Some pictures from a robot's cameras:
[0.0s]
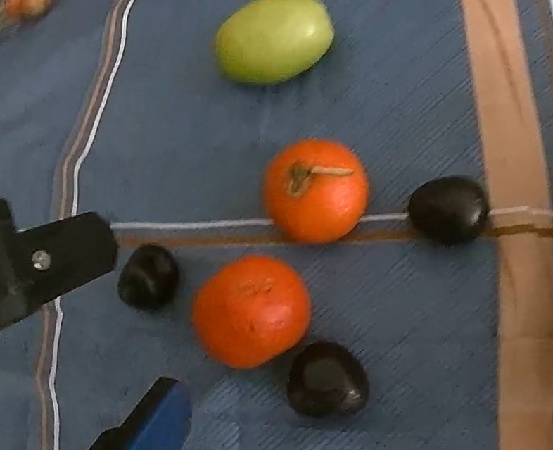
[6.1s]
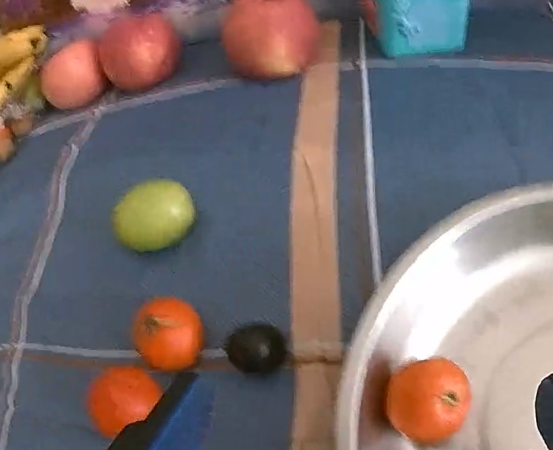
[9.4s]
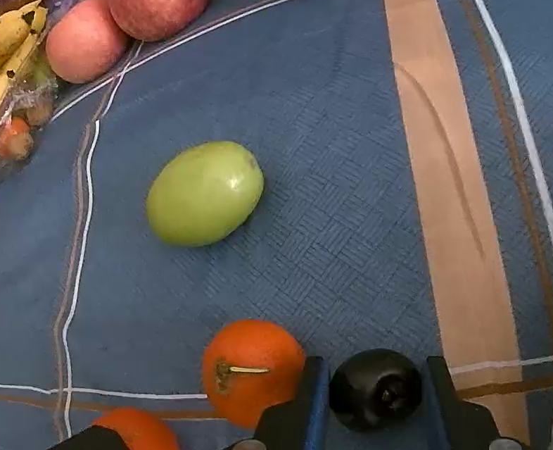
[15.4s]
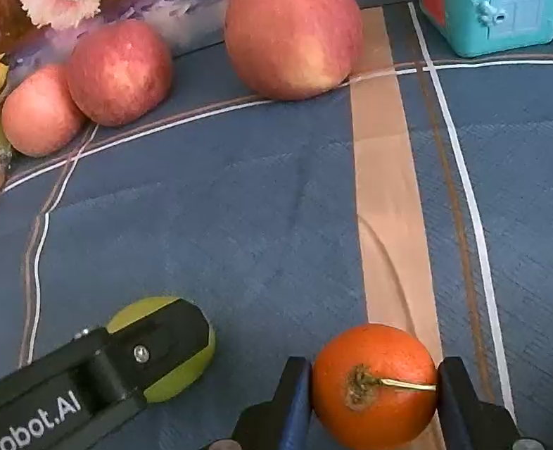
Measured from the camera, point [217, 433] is 15 cm away.
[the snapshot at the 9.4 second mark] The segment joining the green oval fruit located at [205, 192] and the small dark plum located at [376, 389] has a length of 9 cm.
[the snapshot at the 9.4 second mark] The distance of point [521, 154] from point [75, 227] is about 24 cm.
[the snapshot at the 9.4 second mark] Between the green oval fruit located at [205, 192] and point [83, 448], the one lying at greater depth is the green oval fruit located at [205, 192].
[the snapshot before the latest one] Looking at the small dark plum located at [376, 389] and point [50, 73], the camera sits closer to the small dark plum located at [376, 389].
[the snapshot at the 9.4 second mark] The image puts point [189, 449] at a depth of 16 cm.
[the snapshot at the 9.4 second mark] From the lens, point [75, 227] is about 25 cm away.
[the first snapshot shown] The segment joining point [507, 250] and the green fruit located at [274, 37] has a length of 12 cm.
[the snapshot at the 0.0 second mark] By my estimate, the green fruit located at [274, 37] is 16 cm from the camera.
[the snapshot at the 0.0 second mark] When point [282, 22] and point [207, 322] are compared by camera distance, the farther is point [282, 22].
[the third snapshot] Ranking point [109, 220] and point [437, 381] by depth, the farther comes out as point [109, 220].
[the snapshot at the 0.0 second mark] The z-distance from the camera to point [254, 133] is 18 cm.
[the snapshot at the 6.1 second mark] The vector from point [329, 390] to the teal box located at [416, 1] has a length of 27 cm.
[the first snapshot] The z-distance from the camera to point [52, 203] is 21 cm.
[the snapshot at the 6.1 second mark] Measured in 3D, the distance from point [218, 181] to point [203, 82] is 12 cm.
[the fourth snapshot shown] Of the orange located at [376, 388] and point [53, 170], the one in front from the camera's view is the orange located at [376, 388].
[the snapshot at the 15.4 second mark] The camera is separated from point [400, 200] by 17 cm.
